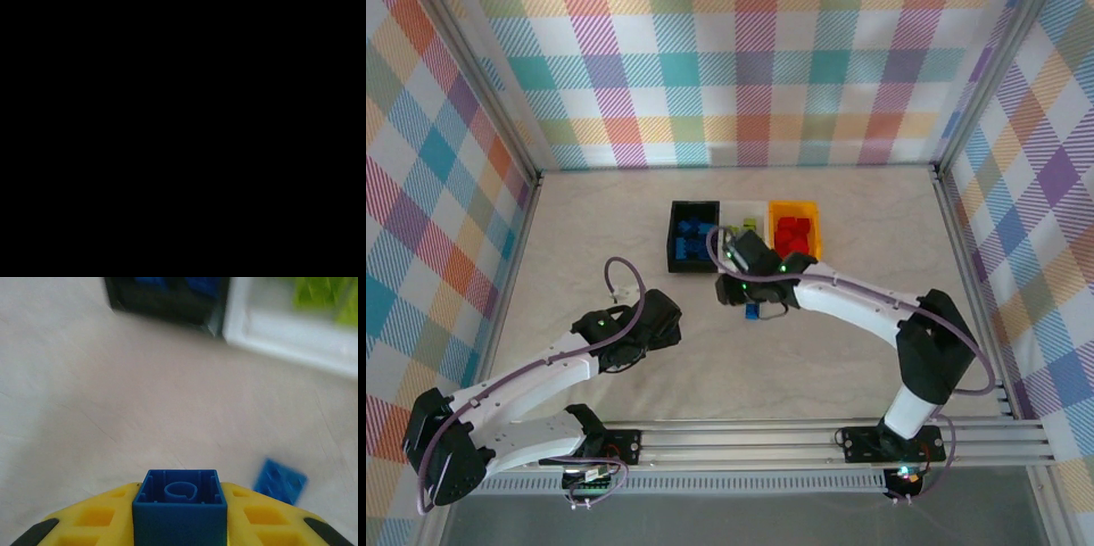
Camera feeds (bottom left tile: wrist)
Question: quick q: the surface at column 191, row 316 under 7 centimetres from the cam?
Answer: no

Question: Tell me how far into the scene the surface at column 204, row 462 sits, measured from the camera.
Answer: approximately 20.8 centimetres

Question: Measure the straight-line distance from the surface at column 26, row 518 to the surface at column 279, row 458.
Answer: approximately 30.2 centimetres

